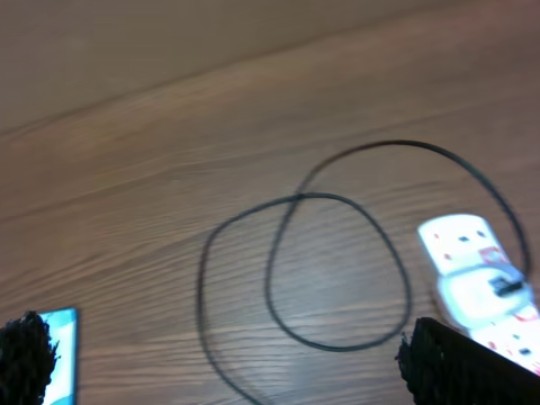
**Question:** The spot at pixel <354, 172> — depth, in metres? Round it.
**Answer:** Approximately 0.46 metres.

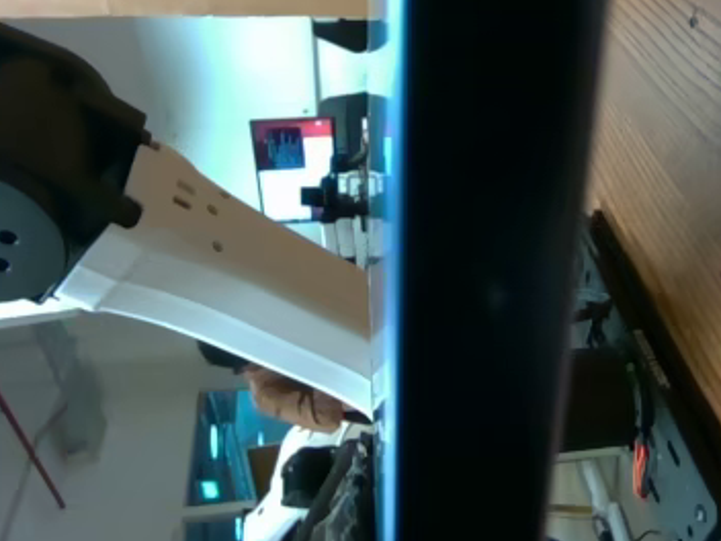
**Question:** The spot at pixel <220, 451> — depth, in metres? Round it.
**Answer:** Approximately 4.79 metres.

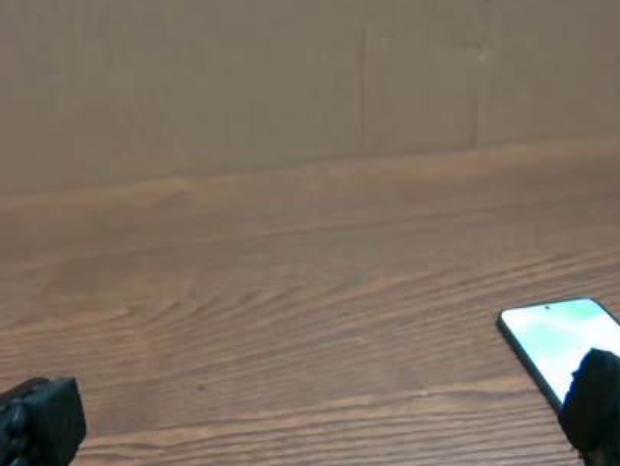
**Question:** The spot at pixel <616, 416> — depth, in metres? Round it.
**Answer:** Approximately 0.08 metres.

